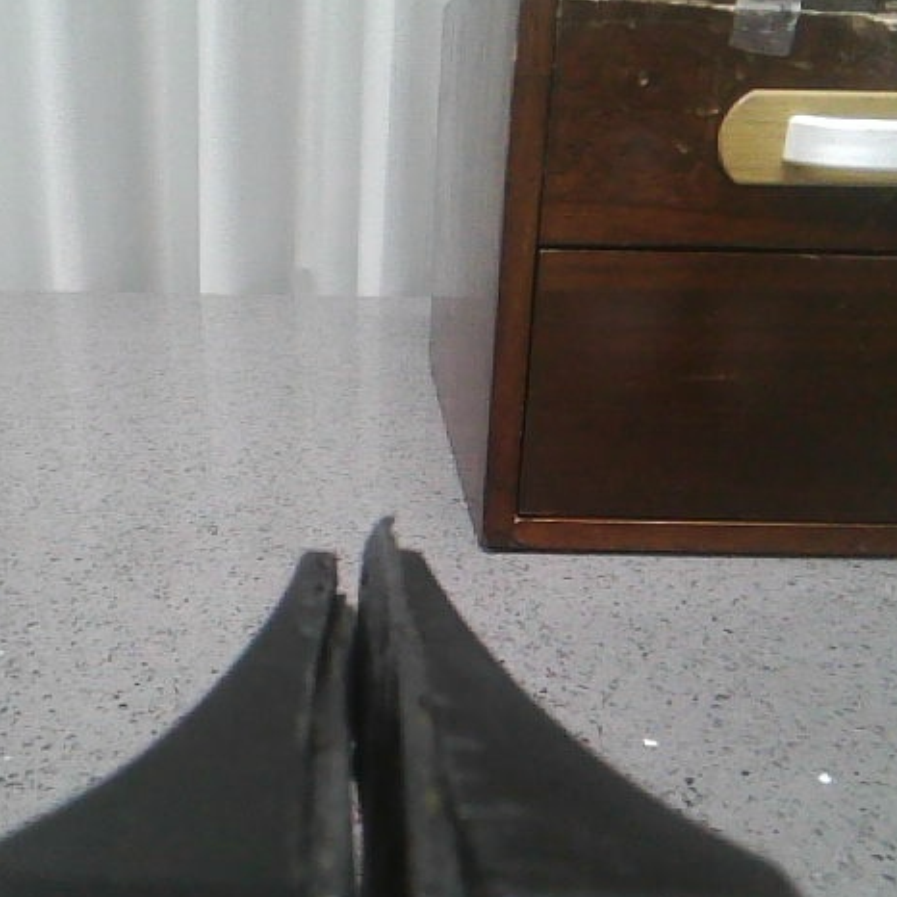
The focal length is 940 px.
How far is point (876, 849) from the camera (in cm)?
22.2
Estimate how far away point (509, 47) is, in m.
0.313
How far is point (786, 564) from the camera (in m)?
0.351
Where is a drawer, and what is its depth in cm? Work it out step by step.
Position in the image: (780, 389)
Edge pixels: (748, 522), (753, 254)
Span in pixels = sqrt((753 - 748)^2 + (522 - 254)^2) = 268 px
Real span: about 10.0 cm
Distance = focal length * real span / span in pixels = 940 * 10.0 / 268 = 35.1 cm
